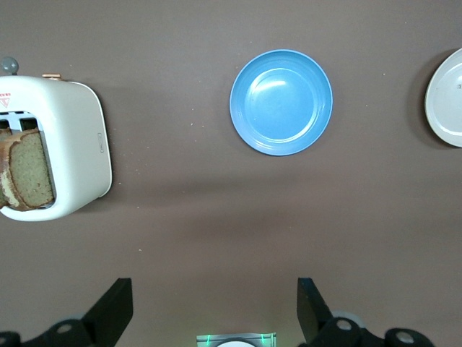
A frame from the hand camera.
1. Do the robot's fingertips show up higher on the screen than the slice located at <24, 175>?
no
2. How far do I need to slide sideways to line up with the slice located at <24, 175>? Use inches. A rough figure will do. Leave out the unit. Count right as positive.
-11
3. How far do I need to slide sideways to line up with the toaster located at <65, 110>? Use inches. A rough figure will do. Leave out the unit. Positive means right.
-10
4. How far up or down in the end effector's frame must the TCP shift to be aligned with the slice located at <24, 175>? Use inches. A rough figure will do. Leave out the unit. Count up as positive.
2
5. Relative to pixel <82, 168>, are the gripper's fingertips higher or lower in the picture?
lower
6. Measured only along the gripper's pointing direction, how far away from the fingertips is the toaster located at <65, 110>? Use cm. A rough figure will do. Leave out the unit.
28
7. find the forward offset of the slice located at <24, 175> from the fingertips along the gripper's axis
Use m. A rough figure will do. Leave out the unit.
0.22
